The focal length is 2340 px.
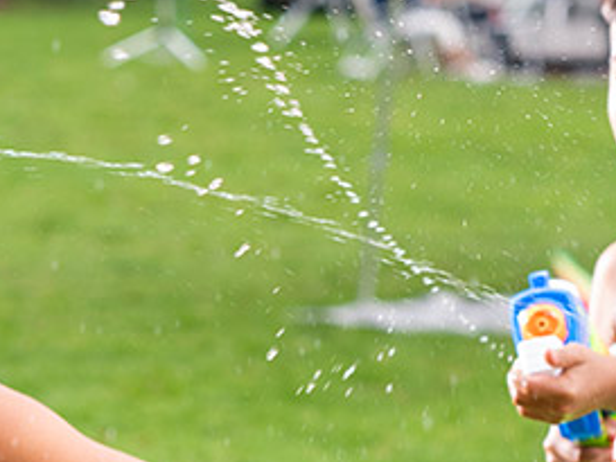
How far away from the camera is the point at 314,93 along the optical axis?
45.4ft

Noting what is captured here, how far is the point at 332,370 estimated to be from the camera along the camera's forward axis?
31.9 ft

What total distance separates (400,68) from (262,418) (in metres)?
8.39

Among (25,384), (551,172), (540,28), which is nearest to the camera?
(551,172)

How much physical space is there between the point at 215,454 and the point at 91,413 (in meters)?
0.71

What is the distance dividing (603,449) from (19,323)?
22.0ft

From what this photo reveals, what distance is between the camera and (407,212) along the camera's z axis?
1193cm

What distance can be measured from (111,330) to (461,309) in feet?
4.90

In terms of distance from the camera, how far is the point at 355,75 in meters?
15.0

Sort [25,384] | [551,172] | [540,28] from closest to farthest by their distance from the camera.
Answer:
[551,172], [25,384], [540,28]

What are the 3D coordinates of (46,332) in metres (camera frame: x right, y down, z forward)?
(-1.10, 0.43, 9.83)

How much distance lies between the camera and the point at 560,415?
3316mm

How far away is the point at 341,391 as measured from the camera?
9207mm

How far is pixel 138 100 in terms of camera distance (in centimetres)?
1978

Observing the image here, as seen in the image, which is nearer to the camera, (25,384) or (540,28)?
(25,384)

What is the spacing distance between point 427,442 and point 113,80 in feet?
44.5

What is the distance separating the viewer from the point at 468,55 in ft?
73.5

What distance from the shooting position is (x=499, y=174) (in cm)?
474

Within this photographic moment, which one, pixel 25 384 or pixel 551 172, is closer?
pixel 551 172

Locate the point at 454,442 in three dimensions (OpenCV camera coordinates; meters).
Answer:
(0.51, 0.75, 8.38)

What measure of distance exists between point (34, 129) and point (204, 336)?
6944 millimetres

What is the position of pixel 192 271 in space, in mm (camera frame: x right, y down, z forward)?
(-586, 206, 11958)
